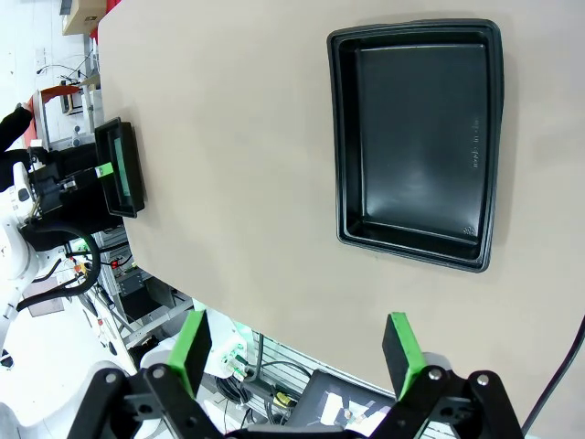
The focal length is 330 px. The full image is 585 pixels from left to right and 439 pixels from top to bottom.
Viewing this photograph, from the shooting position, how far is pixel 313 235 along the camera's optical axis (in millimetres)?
368

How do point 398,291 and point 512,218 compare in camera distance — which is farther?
point 398,291

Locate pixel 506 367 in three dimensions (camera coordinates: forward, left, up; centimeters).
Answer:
(26.5, -22.0, -14.3)

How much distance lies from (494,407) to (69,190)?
68.5 cm

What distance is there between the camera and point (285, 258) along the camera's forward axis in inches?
16.00

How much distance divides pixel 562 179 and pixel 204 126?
41.4cm

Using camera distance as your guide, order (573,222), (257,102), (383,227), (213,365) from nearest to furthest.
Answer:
(573,222), (383,227), (257,102), (213,365)

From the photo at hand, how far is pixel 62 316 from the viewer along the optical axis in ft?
7.677

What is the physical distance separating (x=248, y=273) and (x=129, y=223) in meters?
0.392

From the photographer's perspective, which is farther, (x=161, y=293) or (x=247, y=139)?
(x=161, y=293)

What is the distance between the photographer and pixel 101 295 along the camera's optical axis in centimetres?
164.1

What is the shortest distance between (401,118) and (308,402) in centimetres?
58.8

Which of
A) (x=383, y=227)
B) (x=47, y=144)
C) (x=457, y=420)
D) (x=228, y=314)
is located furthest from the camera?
(x=47, y=144)

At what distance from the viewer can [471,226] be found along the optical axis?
0.250 metres

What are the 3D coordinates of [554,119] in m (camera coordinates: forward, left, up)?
(0.180, -0.197, 0.082)

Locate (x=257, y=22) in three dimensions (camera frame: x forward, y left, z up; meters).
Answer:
(0.311, 0.039, 0.226)

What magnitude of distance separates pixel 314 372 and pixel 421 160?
542 mm

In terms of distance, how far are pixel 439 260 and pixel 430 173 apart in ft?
0.242

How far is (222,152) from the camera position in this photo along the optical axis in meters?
0.412

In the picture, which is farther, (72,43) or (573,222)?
(72,43)

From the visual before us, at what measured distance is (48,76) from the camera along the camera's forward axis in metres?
2.177

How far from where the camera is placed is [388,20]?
0.233 m

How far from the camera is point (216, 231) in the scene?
1.573 ft
